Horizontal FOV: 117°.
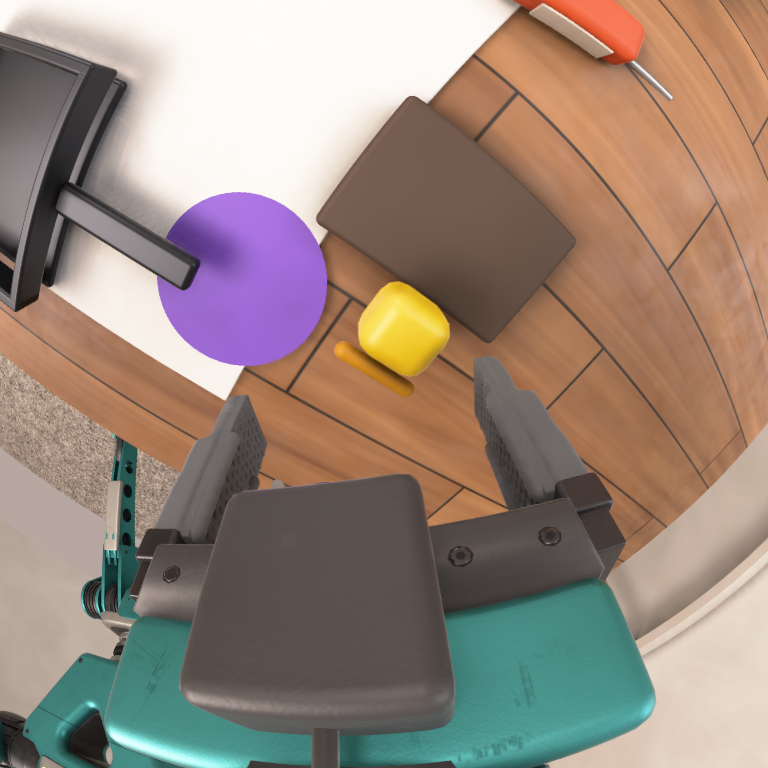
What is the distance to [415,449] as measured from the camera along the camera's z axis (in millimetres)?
280

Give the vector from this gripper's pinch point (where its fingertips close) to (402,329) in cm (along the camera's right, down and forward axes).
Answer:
(1.6, -3.0, -1.1)

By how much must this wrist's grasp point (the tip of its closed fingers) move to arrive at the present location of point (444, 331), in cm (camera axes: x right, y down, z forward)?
(3.3, -3.0, -0.7)

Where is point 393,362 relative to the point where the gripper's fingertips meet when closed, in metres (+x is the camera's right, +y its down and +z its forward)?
(0.013, -0.017, -0.003)

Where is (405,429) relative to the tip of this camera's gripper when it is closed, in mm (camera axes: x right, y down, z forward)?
(24, 24, 112)

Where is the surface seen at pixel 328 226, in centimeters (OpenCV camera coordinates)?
(-2.7, -7.7, 17.2)

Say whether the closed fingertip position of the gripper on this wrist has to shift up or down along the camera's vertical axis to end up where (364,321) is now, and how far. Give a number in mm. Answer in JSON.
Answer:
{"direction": "up", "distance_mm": 35}

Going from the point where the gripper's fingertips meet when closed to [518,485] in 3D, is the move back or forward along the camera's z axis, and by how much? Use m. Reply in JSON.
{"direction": "back", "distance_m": 0.052}

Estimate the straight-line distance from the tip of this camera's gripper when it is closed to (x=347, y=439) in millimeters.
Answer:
119

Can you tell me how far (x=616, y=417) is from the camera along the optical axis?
279 mm

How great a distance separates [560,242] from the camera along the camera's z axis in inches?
7.05

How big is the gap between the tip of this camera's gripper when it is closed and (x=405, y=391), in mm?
21

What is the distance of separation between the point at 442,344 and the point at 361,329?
0.034 metres

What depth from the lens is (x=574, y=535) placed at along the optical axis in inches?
2.43

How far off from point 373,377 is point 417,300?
0.127 ft

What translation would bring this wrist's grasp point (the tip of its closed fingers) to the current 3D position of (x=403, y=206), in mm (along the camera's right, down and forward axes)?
(18, -95, 10)

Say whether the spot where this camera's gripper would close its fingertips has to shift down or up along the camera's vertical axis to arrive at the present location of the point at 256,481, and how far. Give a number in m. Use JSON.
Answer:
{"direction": "down", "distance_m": 0.030}

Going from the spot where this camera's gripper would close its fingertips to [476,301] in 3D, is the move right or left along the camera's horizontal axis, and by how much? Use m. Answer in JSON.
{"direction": "right", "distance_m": 0.059}

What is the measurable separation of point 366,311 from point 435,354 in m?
0.035

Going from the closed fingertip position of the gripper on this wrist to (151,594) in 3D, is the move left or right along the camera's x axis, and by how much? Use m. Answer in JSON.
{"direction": "left", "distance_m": 0.041}
